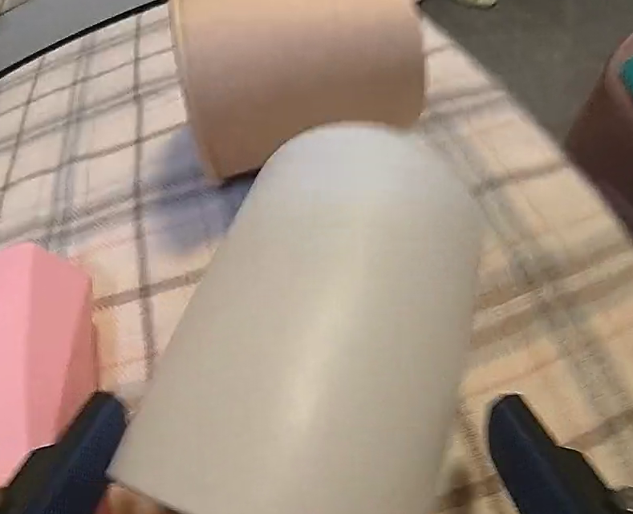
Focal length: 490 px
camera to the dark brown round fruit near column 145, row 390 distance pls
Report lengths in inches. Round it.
The camera can't see the dark brown round fruit from here.
Camera distance of the table near column 566, row 325 in inches? Round it.
I'd say 6 inches.
What is the Euclidean distance between the surface at column 580, row 269 and the surface at column 58, row 129 in inches? Round it.
Around 12 inches.
Tell me the distance from the viewpoint to the surface at column 161, row 241. Report lengths in inches. Round it.
8 inches or so.
